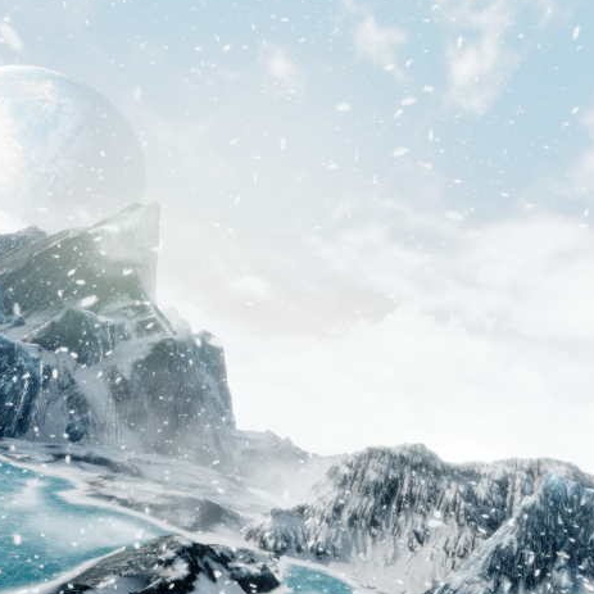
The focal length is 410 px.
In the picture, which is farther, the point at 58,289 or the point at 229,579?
the point at 58,289

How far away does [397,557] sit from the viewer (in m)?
16.2

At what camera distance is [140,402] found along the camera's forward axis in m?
34.2

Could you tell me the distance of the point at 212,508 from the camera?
17.6 m

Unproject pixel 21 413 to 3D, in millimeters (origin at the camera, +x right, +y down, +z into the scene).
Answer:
(-17602, 7462, 26017)

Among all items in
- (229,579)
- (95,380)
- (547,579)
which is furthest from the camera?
(95,380)

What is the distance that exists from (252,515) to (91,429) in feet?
49.6

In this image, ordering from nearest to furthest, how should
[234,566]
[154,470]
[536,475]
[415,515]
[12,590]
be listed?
[12,590]
[234,566]
[415,515]
[536,475]
[154,470]

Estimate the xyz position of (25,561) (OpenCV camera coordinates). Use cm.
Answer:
(-676, 657, 1019)

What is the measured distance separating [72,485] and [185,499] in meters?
5.15

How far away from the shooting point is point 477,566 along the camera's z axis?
14.1m

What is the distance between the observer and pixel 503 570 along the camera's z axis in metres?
13.4

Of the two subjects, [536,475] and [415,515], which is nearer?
[415,515]

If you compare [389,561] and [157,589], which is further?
[389,561]

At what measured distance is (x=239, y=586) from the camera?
1089 cm

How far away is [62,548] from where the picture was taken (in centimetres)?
1153

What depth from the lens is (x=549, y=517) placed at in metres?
15.0

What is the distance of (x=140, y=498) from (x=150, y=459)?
38.2 feet

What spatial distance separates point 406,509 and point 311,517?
4.13m

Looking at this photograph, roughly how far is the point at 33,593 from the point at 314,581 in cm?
882

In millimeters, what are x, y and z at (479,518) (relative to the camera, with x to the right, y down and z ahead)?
(7571, 9262, 17380)

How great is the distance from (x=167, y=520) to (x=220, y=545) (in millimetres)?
3458

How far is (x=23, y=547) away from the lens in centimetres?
1097
